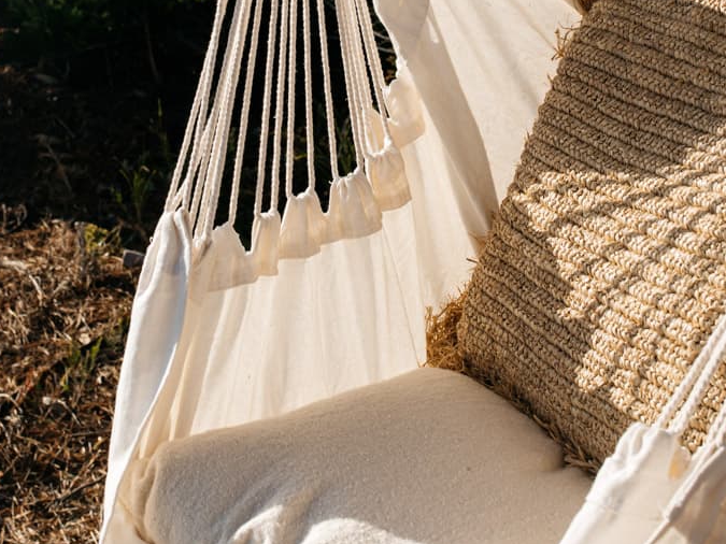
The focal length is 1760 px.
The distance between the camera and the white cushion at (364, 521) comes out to 168 cm.
